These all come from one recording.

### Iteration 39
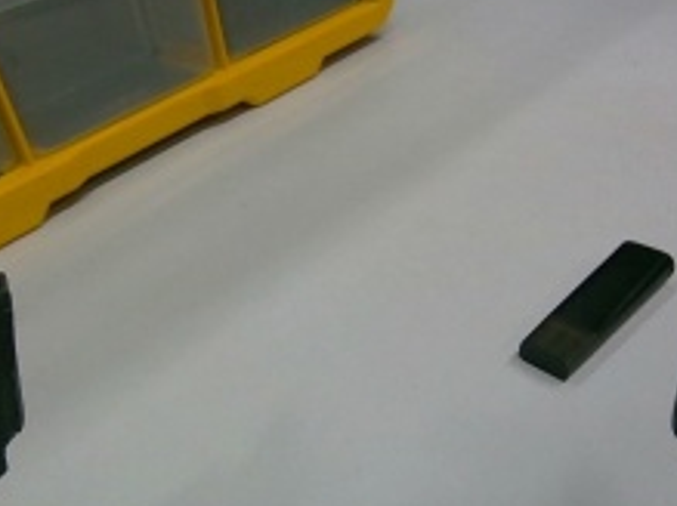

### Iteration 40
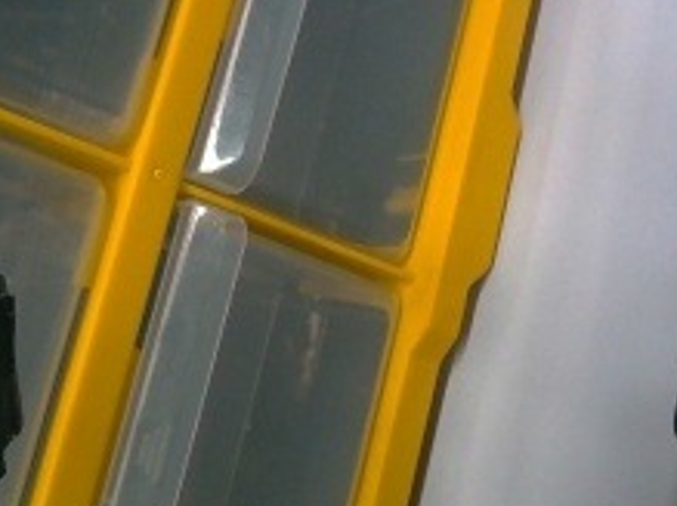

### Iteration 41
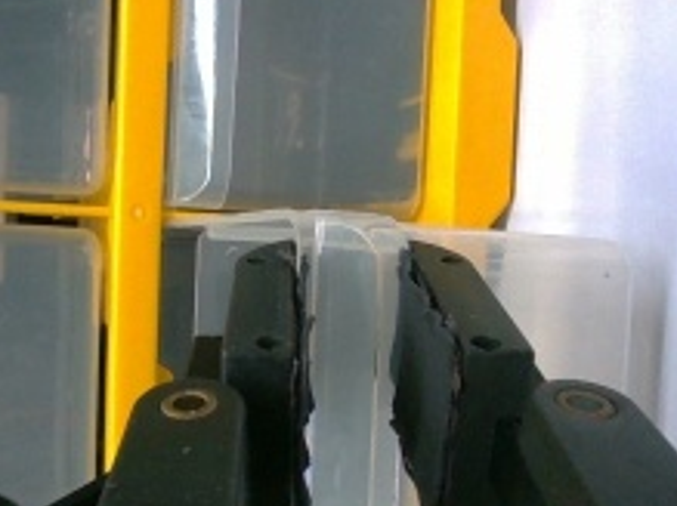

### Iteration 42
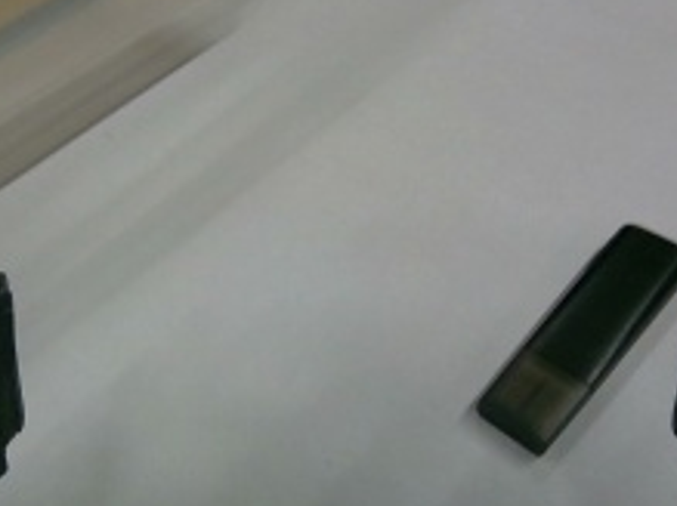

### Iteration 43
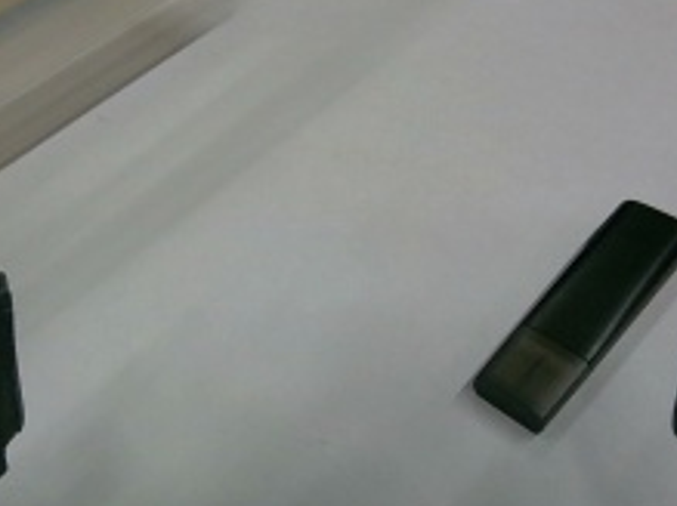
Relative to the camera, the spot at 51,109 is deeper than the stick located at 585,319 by 73 millimeters.
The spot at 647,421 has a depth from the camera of 138 millimeters.
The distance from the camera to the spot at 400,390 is 145 millimeters.
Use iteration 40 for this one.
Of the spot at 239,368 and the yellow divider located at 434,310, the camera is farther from the yellow divider located at 434,310.
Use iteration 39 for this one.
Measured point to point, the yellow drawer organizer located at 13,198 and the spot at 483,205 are 203 millimeters apart.
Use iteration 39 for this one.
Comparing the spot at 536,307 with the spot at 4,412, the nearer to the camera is the spot at 4,412.
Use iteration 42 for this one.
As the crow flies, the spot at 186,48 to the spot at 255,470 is 165 millimeters.
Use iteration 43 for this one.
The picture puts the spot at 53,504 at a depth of 131 millimeters.
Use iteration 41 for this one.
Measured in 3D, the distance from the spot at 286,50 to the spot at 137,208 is 60 millimeters.
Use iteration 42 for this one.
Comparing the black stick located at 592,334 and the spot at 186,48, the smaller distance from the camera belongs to the black stick located at 592,334.
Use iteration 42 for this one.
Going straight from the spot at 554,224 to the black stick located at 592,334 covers 41 millimeters.
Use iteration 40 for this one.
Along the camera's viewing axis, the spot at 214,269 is 158 millimeters out.
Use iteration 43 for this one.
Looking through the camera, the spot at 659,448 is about 134 millimeters away.
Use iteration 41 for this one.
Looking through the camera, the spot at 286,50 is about 184 millimeters away.
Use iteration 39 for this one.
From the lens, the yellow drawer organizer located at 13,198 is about 290 millimeters away.
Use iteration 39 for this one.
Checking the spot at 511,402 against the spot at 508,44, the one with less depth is the spot at 511,402.
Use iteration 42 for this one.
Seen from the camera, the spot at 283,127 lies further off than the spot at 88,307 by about 43 millimeters.
